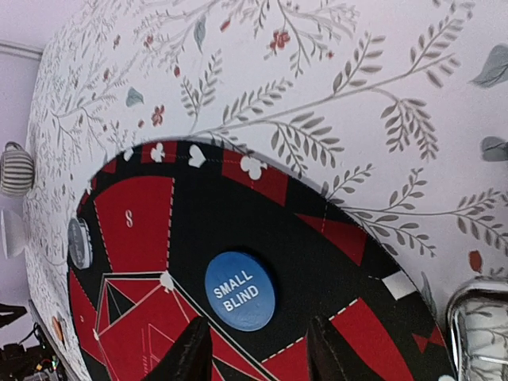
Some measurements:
The z-distance from the camera to the blue disc at <240, 293> is 14.4 centimetres.
